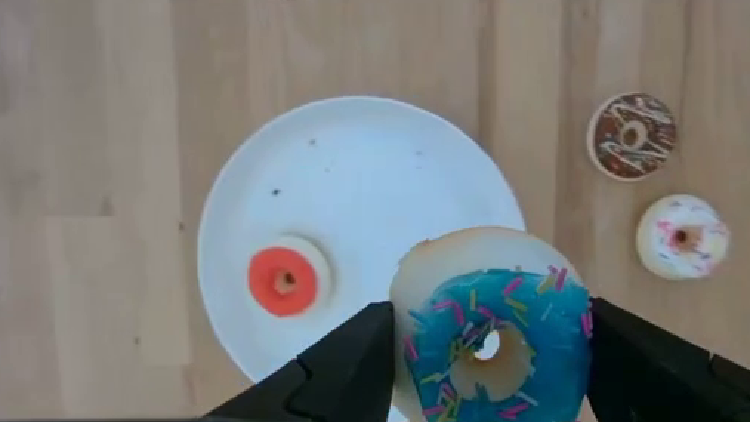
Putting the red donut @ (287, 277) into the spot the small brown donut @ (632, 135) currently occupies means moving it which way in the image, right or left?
right
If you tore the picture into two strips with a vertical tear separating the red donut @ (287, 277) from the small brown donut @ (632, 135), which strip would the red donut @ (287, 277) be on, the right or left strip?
left
